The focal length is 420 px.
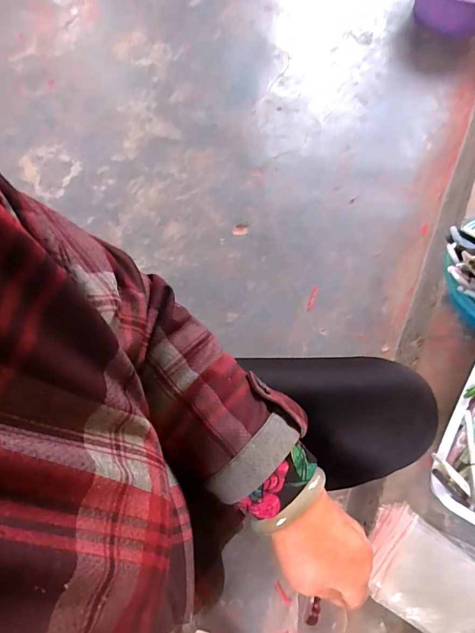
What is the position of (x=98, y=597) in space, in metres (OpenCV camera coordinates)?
(-0.063, 0.128, 0.170)

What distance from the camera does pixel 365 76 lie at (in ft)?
4.159

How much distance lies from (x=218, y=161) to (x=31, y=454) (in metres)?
1.054

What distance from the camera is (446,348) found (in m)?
0.716

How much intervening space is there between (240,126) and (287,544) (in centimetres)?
104.4

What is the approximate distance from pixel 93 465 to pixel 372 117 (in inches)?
49.01

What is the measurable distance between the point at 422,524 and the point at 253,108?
1029mm

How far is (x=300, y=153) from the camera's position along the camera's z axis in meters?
1.182

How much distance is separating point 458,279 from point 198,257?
56.4cm

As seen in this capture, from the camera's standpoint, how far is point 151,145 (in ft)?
3.829

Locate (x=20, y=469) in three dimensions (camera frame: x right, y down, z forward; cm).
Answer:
(-8.6, 6.1, 15.7)

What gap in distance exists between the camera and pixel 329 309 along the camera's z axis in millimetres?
948

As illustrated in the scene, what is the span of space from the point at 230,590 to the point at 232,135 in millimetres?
1015

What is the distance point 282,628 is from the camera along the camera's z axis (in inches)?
25.37

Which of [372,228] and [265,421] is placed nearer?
[265,421]

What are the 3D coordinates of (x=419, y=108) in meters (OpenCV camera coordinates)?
(0.467, -0.511, 1.227)

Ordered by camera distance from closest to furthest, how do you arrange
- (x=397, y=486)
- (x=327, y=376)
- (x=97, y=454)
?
1. (x=97, y=454)
2. (x=327, y=376)
3. (x=397, y=486)

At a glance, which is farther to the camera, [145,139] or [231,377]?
[145,139]

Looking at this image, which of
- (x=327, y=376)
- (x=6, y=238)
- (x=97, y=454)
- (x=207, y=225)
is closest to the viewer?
(x=6, y=238)

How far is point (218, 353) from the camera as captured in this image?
0.346 m

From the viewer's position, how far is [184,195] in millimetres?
1094

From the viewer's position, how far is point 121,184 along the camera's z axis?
3.663 feet

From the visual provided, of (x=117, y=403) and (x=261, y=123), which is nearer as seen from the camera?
(x=117, y=403)
